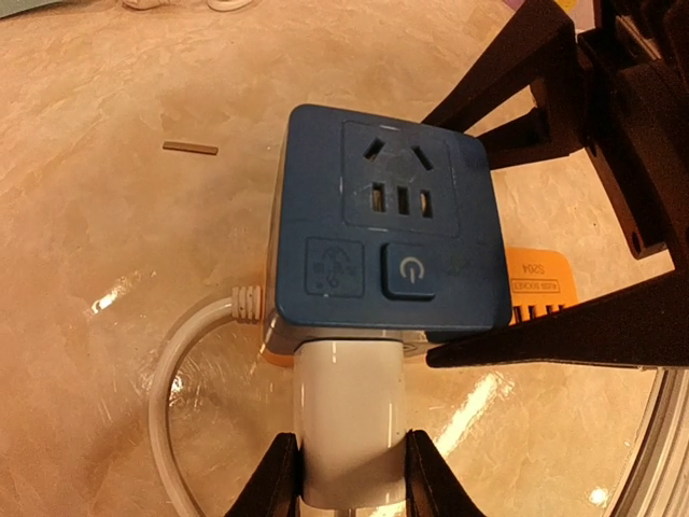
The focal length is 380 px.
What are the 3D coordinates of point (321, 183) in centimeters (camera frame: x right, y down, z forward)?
(-0.6, -1.8, 8.8)

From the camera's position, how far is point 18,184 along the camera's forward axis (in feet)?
0.486

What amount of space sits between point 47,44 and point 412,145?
280 mm

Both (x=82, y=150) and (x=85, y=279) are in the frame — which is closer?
(x=85, y=279)

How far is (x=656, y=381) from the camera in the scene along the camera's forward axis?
0.712 feet

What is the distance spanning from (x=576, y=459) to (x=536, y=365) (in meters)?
0.067

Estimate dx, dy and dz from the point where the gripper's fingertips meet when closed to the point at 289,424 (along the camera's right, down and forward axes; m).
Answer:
(-0.025, 0.018, 0.053)

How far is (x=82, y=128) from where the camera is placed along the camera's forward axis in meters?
0.170

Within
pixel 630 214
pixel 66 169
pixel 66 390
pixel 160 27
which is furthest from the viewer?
pixel 160 27

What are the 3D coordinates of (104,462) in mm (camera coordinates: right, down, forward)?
(-99, 83, 119)

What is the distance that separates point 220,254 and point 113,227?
0.181 feet

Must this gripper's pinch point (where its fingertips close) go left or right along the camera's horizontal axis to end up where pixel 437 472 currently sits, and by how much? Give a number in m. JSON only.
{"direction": "right", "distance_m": 0.018}

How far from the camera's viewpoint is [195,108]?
0.195 meters

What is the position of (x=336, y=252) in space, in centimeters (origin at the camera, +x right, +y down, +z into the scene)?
(-0.2, -0.1, 8.3)

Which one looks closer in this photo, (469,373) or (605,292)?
(469,373)

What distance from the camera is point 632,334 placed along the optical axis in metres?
0.061

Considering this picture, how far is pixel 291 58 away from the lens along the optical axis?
23.0 cm

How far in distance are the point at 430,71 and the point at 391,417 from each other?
263mm

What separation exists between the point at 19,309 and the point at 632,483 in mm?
379

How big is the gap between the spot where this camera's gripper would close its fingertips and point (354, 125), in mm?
86

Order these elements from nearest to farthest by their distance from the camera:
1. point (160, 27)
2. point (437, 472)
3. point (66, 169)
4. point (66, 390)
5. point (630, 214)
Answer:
point (437, 472), point (630, 214), point (66, 390), point (66, 169), point (160, 27)

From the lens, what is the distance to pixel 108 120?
177 mm

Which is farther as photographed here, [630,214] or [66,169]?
[66,169]

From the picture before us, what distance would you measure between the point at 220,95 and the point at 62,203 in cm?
10.9

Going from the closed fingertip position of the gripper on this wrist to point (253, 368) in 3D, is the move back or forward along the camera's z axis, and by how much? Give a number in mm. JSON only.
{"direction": "forward", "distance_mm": 59}

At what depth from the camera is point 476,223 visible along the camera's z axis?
0.311 feet

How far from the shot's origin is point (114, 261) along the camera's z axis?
0.152 m
